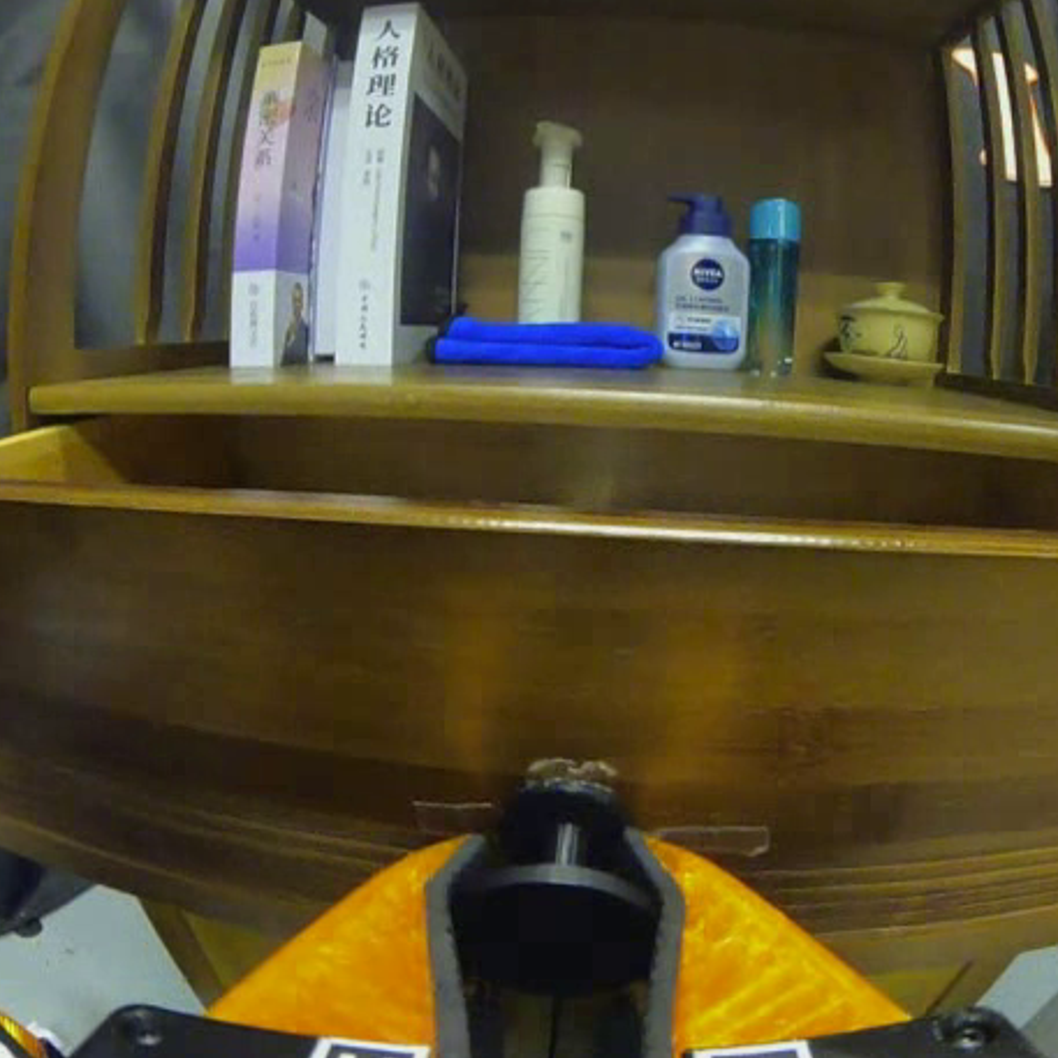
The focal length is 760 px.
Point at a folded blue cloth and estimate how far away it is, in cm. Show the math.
Pixel: (540, 350)
Edges: (434, 342), (663, 348)
Span in the image = √((663 - 434)² + (348 - 342)²) = 229 px
Real span ≈ 13.8 cm
Distance from the camera = focal length × real span / span in the image = 760 × 13.8 / 229 = 45.8 cm
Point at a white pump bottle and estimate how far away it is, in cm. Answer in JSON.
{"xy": [552, 225], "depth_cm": 47.1}
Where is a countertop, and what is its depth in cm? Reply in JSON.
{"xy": [924, 413], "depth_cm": 27.2}
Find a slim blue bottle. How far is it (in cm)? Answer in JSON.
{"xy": [772, 285], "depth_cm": 47.9}
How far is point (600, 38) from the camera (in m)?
0.51
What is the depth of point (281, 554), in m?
0.14
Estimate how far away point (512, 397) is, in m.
0.27
